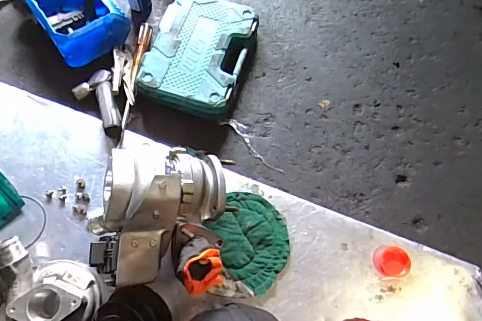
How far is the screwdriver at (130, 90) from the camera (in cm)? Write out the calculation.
Edges: (148, 24), (116, 147)
Real span across the view ~ 26.4 cm
Span in pixels = sqrt((148 - 116)**2 + (147 - 24)**2) = 127 px
Focal length ~ 380 px
Distance = focal length * real span / span in pixels = 380 * 26.4 / 127 = 79.0 cm
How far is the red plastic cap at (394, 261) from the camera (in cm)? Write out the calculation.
Edges: (372, 260), (411, 260)
Real span across the view ~ 6.7 cm
Span in pixels = 411 - 372 = 39 px
Distance = focal length * real span / span in pixels = 380 * 6.7 / 39 = 65.3 cm
